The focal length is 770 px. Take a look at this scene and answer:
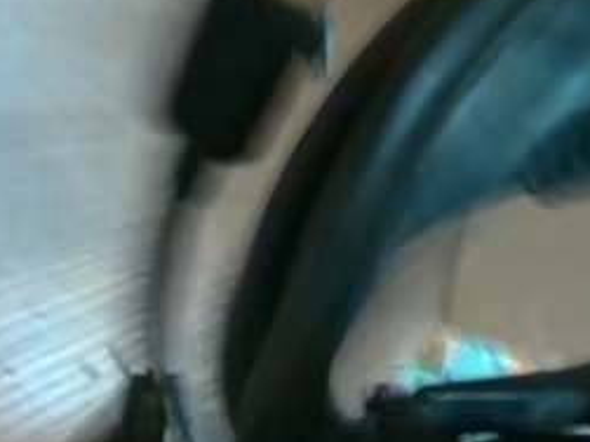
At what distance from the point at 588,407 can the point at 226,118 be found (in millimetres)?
257

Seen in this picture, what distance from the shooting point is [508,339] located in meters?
0.924

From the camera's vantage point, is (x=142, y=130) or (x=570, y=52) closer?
(x=570, y=52)

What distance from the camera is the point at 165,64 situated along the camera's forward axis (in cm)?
32.5

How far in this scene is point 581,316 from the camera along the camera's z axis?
87.8cm

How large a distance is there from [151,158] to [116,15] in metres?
0.069

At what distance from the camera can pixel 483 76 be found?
10.9 centimetres

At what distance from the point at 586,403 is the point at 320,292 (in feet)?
0.218

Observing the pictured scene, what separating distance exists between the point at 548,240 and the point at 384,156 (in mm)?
813

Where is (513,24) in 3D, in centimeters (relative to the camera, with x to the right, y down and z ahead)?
(3.2, -2.8, 10.9)

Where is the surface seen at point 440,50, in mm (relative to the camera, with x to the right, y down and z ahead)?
(21, -24, 107)

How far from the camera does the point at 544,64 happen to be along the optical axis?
0.112 m

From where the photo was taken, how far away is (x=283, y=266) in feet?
0.355

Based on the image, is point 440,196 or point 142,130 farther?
point 142,130

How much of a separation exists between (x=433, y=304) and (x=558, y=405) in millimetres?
735

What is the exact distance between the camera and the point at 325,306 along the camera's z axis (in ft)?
0.353

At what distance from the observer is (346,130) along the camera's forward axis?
10.8 centimetres

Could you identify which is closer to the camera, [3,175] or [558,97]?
[558,97]

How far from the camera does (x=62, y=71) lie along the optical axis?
272 millimetres

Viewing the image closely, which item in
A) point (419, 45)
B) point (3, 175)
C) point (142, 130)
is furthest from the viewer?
point (142, 130)

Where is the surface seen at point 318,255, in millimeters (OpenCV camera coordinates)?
(3, 4, 107)

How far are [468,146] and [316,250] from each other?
28mm

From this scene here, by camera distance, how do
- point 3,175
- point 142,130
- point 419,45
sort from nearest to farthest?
point 419,45
point 3,175
point 142,130
